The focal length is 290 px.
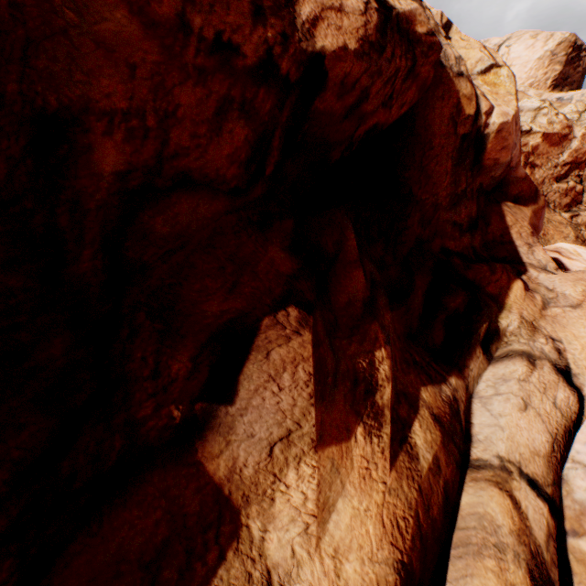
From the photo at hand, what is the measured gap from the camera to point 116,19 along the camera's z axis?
228cm

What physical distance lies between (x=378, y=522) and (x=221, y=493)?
5.61 ft

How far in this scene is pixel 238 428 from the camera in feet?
9.55

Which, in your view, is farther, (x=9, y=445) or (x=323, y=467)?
(x=323, y=467)

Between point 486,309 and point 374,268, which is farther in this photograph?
point 486,309

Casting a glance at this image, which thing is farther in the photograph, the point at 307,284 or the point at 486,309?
the point at 486,309

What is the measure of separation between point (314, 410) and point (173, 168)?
113 inches

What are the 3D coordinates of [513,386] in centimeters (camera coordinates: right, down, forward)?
(388, 165, 516)

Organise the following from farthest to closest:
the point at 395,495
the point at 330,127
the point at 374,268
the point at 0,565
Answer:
the point at 374,268, the point at 330,127, the point at 395,495, the point at 0,565

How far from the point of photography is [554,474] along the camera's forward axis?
15.2 ft

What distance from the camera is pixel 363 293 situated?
4266 millimetres

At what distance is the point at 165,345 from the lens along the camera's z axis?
285 cm

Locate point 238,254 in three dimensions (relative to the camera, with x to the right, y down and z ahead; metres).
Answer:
(-0.61, -0.44, 3.29)

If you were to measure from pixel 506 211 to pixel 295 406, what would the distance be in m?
8.85

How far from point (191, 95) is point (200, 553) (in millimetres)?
4144

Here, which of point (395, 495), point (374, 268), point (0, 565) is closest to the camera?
point (0, 565)

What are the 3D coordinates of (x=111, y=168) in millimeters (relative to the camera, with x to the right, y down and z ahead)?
(-1616, -1103, 2605)

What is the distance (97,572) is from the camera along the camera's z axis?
2.28m

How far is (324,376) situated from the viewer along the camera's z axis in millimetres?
3299

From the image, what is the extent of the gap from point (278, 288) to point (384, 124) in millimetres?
3457

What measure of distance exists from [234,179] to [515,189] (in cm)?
961

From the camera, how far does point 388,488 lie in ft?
10.9

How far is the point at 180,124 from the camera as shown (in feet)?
9.09
